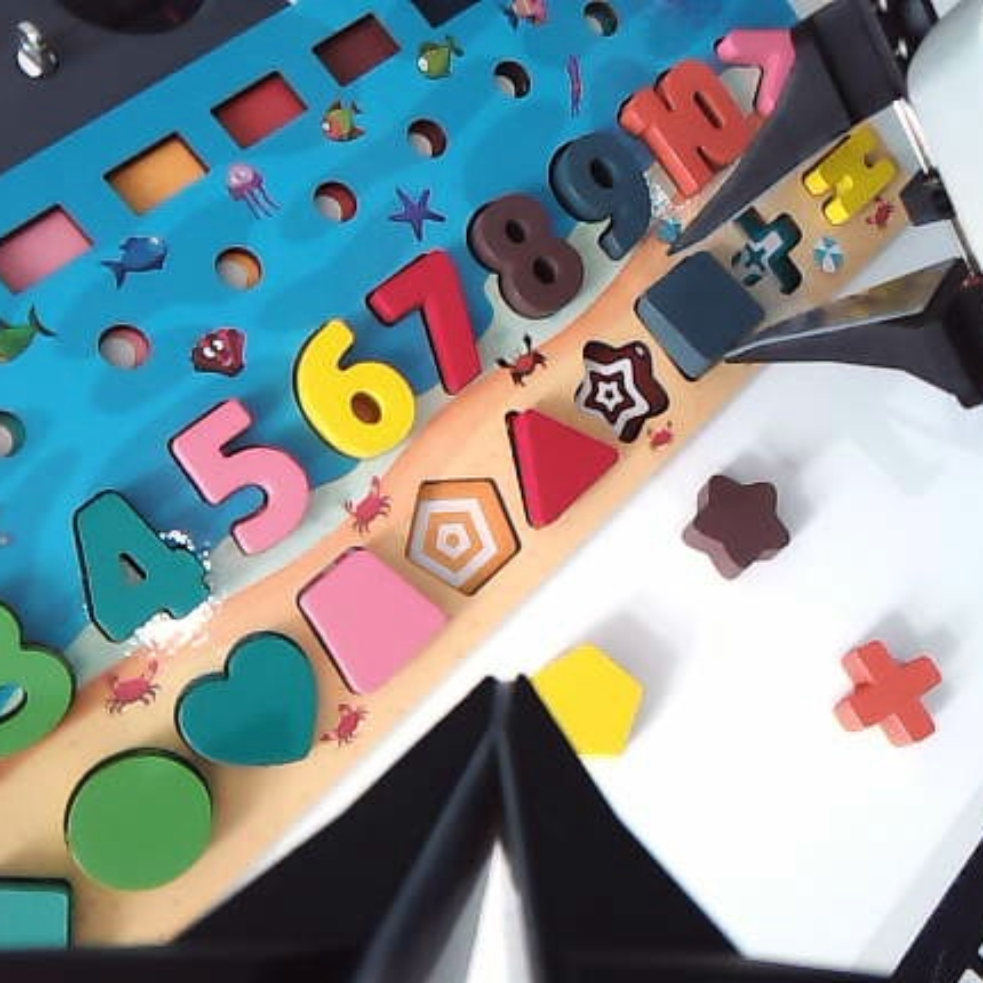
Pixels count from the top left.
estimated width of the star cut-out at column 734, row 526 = 1.3 inches.
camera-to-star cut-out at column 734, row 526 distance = 13.2 inches.
